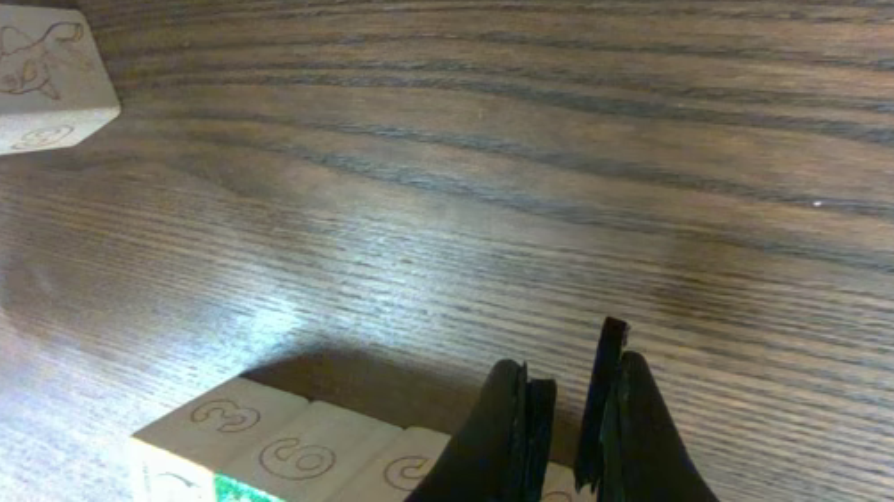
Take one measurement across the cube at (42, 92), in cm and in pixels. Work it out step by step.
Physical size ≈ 3.7 cm
Edge pixels: (42, 9), (42, 148)
Size in the image = 148 - 9 = 139 px
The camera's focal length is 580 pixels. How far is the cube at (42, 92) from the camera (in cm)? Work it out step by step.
Distance = focal length × physical size / size in the image = 580 × 3.7 / 139 = 15.4 cm
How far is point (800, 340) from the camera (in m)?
0.098
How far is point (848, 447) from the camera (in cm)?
9.8
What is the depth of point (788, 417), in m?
0.101
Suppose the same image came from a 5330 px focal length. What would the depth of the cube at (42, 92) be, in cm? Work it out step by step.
Distance = focal length × physical size / size in the image = 5330 × 3.7 / 139 = 141.9 cm
